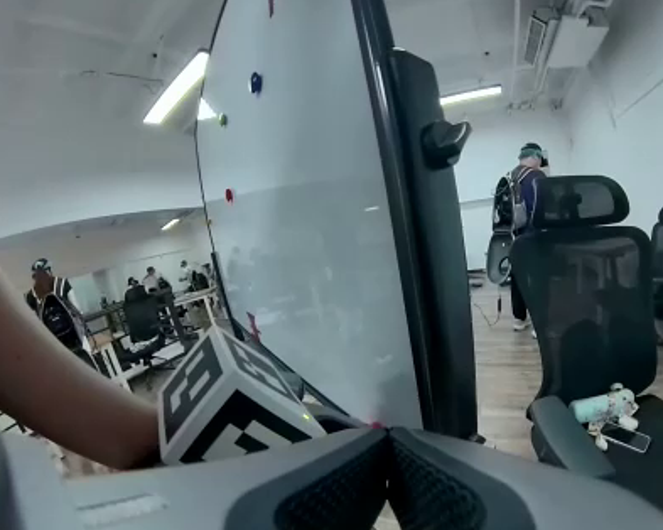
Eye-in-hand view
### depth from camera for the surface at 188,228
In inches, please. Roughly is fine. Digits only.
225

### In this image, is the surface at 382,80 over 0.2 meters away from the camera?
Nope.

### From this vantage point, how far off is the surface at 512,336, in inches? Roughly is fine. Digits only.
83

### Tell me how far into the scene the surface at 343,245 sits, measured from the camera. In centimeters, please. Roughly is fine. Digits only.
24

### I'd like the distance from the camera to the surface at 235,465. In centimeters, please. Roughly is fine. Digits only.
6

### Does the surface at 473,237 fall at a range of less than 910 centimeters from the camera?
Yep.

